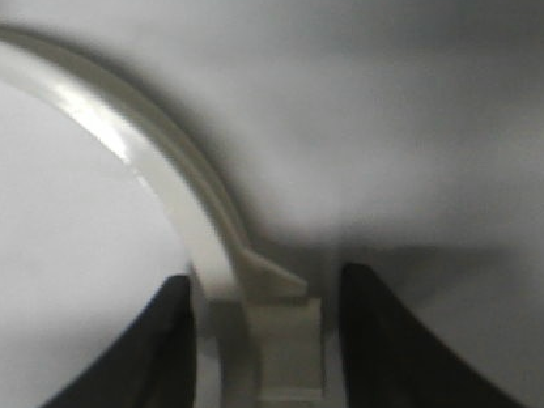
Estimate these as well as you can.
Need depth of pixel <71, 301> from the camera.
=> Roughly 130 mm.
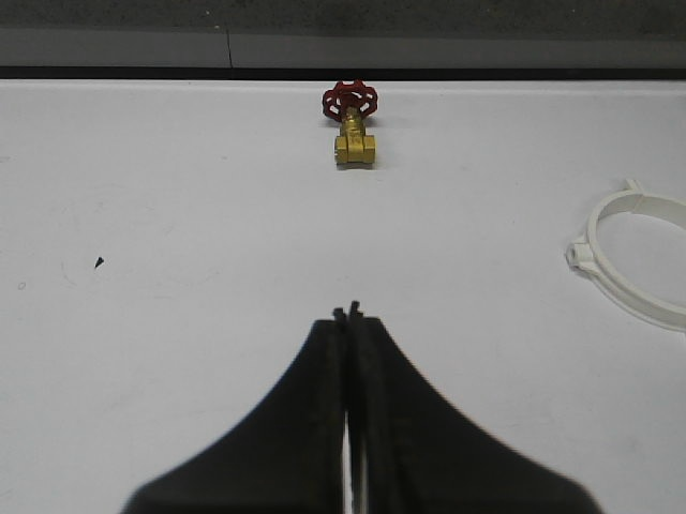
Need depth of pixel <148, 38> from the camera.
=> Roughly 503 mm.
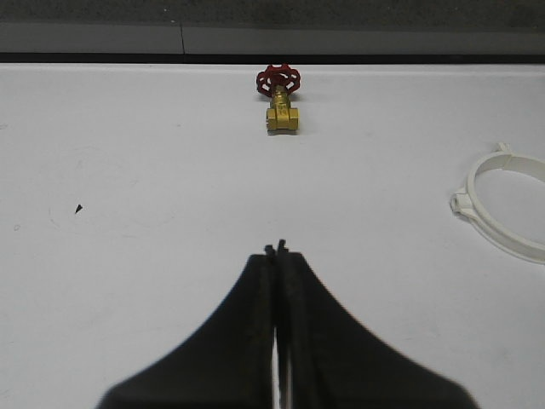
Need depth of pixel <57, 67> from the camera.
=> Roughly 520 mm.
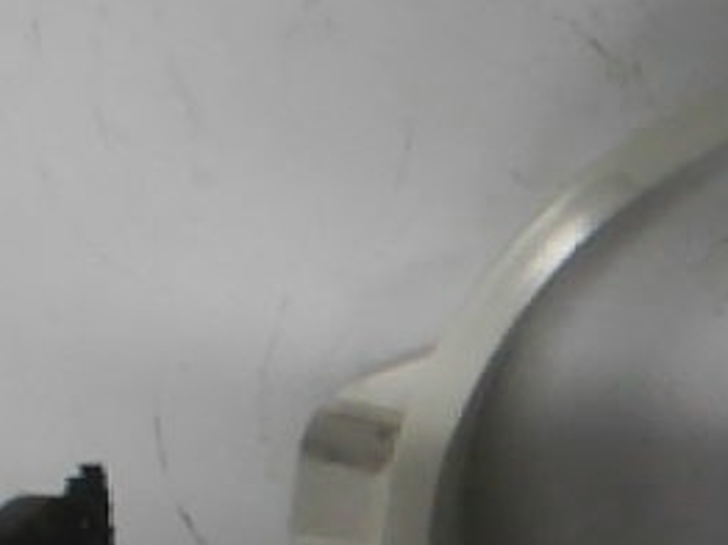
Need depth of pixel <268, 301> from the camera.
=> Roughly 175 mm.
